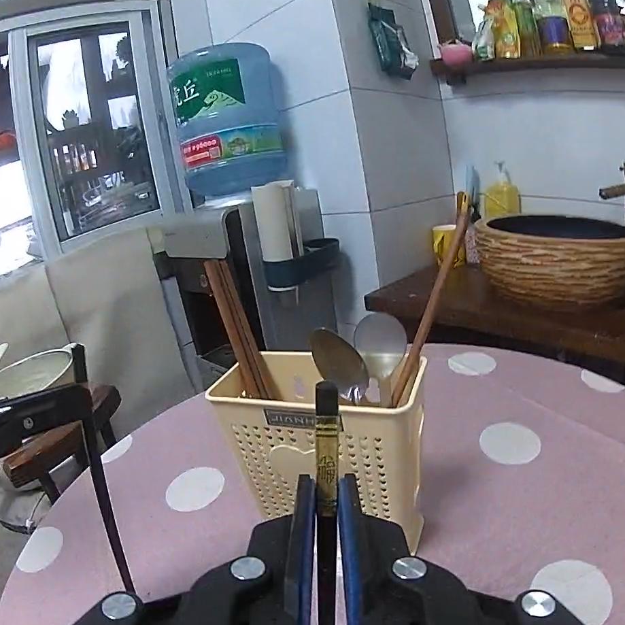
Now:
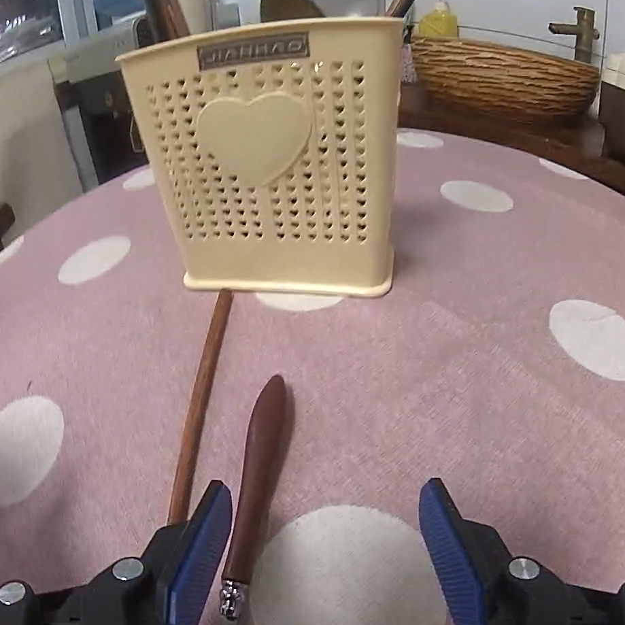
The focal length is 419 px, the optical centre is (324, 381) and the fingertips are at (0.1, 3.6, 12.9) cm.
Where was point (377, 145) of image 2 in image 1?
[396, 485]
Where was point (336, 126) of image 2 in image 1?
[365, 474]
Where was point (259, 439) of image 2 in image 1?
out of view
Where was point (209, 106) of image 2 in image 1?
[277, 448]
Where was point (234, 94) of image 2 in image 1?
[293, 444]
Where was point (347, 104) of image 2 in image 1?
[372, 463]
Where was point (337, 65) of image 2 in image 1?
[363, 439]
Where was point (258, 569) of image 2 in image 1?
out of view
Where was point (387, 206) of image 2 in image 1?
[408, 517]
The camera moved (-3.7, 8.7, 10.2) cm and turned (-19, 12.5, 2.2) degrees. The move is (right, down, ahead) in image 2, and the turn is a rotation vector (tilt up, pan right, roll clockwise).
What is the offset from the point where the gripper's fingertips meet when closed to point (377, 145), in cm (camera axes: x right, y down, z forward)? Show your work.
In image 1: (396, 485)
Lens distortion: too large to triangulate
Depth: about 17.0 cm
Right of the camera: about 2.4 cm
Down from the camera: about -10.9 cm
Offset = (right, down, depth) - fingertips = (2.4, -10.9, 17.0) - (0.1, 3.6, 12.9) = (2.3, -14.5, 4.1) cm
Is that point where the fingertips would close? no
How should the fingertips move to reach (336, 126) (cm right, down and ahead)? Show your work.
In image 1: (365, 474)
Lens distortion: too large to triangulate
Depth: about 16.5 cm
Right of the camera: about 0.5 cm
Down from the camera: about -11.6 cm
Offset = (right, down, depth) - fingertips = (0.5, -11.6, 16.5) - (0.1, 3.6, 12.9) = (0.4, -15.2, 3.6) cm
Is that point where the fingertips would close? no
